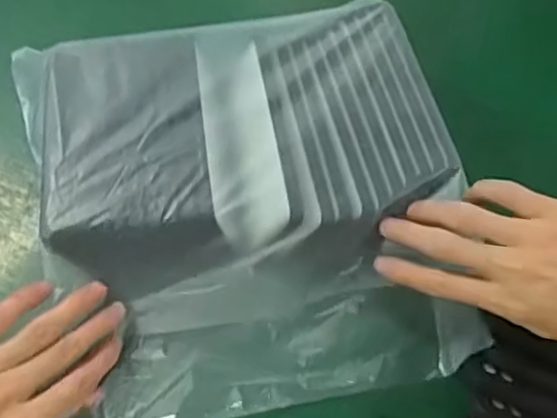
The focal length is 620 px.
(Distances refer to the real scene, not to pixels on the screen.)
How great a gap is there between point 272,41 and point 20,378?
12.22 inches

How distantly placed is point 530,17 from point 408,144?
0.940 feet

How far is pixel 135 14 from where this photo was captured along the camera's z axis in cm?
80.3

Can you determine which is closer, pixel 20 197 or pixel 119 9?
pixel 20 197

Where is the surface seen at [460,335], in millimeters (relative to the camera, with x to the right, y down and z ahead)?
(131, 92, 453)

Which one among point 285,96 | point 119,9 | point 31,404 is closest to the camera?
point 31,404

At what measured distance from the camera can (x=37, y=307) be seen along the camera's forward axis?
41.7 cm

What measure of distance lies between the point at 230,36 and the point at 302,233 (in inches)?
6.82

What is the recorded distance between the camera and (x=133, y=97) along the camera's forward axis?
0.465 metres

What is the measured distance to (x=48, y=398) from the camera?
394mm

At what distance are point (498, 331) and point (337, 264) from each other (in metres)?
0.120

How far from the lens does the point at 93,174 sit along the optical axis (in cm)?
43.8

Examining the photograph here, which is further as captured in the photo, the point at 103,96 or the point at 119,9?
the point at 119,9

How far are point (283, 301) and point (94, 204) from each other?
0.509 ft

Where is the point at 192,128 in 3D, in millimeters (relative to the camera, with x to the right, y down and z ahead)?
(-64, -60, 461)

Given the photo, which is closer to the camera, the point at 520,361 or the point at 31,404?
the point at 31,404

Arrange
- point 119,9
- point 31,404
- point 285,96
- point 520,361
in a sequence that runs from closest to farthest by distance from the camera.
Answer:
point 31,404 → point 520,361 → point 285,96 → point 119,9

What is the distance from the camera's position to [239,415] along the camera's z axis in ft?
1.451

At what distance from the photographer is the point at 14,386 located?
1.249ft

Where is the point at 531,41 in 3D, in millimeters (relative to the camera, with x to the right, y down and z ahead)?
(252, -167, 638)

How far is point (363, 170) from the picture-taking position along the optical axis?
46.0 cm

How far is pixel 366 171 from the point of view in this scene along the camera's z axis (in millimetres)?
460

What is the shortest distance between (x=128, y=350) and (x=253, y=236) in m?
0.126
